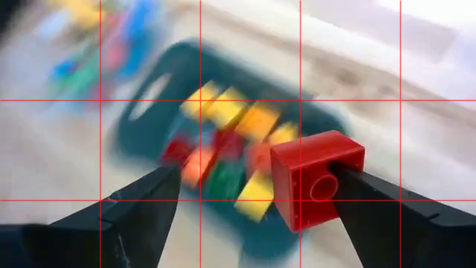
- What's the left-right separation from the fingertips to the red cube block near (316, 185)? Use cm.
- Right: 2 cm.
